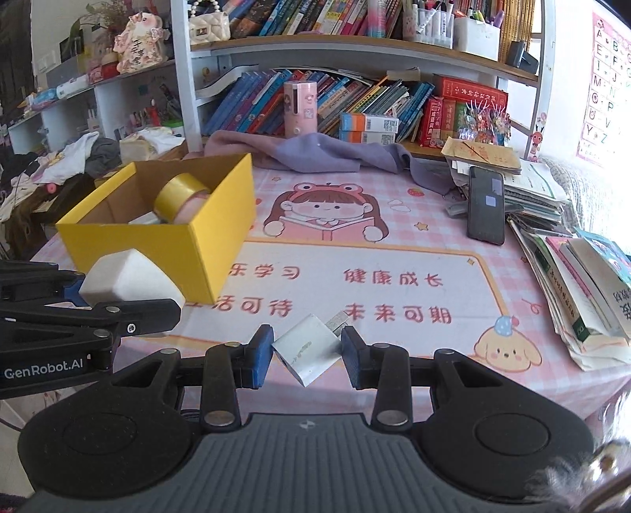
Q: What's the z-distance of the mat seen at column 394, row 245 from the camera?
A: Roughly 44.9 centimeters from the viewpoint.
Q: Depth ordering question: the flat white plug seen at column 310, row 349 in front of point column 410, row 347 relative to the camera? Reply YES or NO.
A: YES
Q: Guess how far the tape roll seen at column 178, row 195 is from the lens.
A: The camera is 39.5 centimeters from the tape roll seen at column 178, row 195.
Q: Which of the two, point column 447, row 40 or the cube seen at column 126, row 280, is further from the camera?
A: The more distant is point column 447, row 40.
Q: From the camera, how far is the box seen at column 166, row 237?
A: I'd estimate 28.9 centimeters.
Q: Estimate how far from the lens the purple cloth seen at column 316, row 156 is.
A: Somewhere near 63.7 centimeters.
